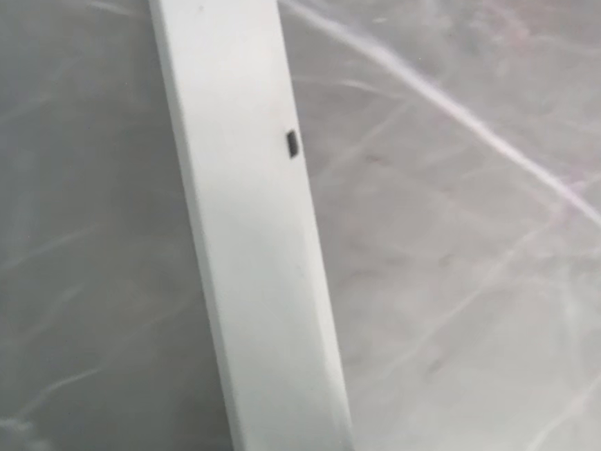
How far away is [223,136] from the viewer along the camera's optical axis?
0.10 meters

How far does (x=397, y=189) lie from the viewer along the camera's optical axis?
0.389 feet

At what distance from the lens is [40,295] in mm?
94

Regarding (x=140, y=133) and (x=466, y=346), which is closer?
(x=140, y=133)

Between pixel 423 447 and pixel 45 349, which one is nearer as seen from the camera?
pixel 45 349

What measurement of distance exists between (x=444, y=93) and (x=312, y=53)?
1.42 inches

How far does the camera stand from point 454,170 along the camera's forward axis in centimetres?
12.3

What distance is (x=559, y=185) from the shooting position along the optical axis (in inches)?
5.23

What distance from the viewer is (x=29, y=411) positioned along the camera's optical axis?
9.3cm

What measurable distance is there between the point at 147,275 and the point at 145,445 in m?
0.04

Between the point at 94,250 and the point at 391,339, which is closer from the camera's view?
the point at 94,250

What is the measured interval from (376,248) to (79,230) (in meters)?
0.07

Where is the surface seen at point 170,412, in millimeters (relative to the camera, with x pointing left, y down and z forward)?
(30, 40, 102)

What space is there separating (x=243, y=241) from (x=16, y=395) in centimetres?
5.7

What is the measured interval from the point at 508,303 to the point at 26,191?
0.398ft

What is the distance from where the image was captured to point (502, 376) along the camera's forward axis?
0.417ft

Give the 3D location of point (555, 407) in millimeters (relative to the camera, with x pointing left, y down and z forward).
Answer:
(-69, 47, 132)

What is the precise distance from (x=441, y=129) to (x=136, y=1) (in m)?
0.08

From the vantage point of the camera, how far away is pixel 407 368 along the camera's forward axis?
0.390 ft

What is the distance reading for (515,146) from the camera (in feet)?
0.42

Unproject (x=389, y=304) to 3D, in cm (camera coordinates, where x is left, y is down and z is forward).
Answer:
(-2.1, 1.9, 11.8)
